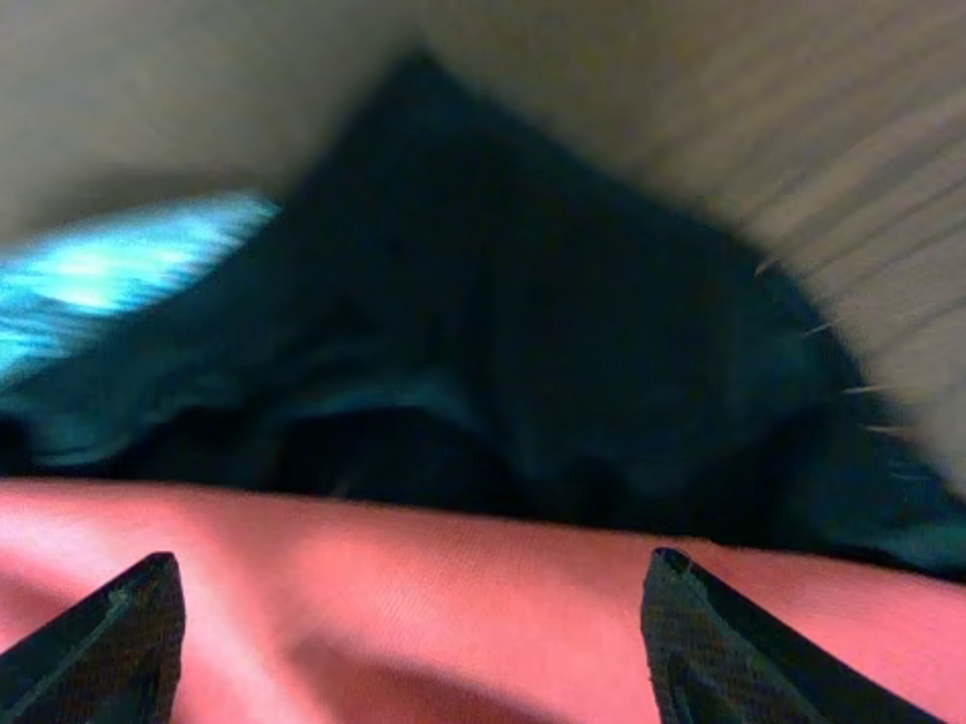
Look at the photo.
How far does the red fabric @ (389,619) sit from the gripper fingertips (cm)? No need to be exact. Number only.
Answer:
1
